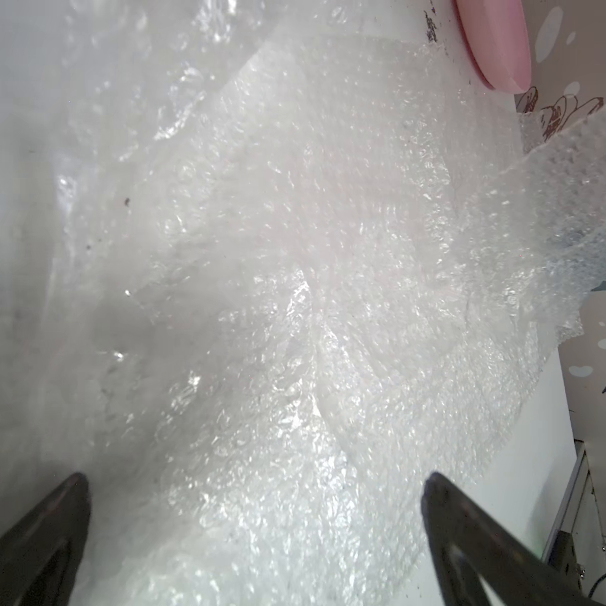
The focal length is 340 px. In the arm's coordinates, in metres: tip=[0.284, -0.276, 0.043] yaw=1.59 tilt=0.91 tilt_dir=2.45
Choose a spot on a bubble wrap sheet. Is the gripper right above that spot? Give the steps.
Bubble wrap sheet: at (327, 270)
Going straight down, the gripper lands at: (198, 464)
Gap right in the image ≈ 0.071 m
Gap up in the image ≈ 0.076 m
Image right, in the arm's axes = (cos(yaw), sin(yaw)) = (cos(1.59), sin(1.59)) = (-0.019, 1.000)
Image up, in the arm's axes = (-sin(yaw), cos(yaw)) = (-1.000, -0.019)
Move = gap right × image right + gap up × image up = 0.071 × (-0.019, 1.000) + 0.076 × (-1.000, -0.019) = (-0.077, 0.070) m
Target = tip + move = (0.284, -0.276) + (-0.077, 0.070) = (0.207, -0.206) m
Length of the move = √((-0.077)² + 0.070²) = 0.104 m
Lined up (within 0.02 m)? 0.104 ≥ 0.02, so no
